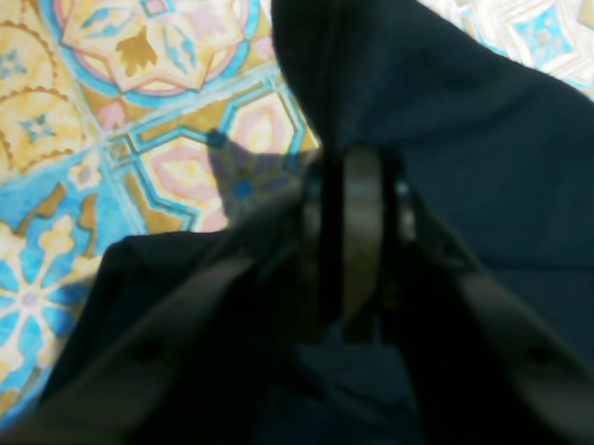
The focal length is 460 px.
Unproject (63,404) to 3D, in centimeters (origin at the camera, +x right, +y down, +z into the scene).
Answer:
(-2.8, 2.2, 6.1)

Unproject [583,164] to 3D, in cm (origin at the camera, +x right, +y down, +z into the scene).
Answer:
(14.0, -2.9, 20.8)

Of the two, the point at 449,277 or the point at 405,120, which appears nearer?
the point at 449,277

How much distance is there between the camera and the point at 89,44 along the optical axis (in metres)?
0.204

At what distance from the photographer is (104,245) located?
0.649 ft

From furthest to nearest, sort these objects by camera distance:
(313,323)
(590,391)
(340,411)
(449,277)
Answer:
(340,411) → (313,323) → (449,277) → (590,391)

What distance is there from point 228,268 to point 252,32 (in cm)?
15.9

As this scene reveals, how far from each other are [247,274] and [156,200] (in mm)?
127

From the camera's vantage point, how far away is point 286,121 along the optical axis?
211 mm

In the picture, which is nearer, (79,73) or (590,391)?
(590,391)

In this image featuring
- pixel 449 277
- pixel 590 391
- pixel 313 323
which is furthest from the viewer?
pixel 313 323

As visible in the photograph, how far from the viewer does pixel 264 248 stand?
0.093 metres

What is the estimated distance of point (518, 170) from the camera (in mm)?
205

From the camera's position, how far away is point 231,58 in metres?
0.210

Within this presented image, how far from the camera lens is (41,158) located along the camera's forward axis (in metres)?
0.199

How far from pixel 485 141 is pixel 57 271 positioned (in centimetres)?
19.0

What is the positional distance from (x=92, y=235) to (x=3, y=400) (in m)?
0.068

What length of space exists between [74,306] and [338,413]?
0.371 ft

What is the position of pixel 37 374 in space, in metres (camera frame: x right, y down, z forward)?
(-0.098, 0.058, 0.191)

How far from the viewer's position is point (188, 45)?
0.685 feet

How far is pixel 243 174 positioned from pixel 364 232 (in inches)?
4.73

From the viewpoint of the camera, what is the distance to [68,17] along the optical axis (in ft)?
0.671

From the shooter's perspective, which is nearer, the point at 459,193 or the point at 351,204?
the point at 351,204
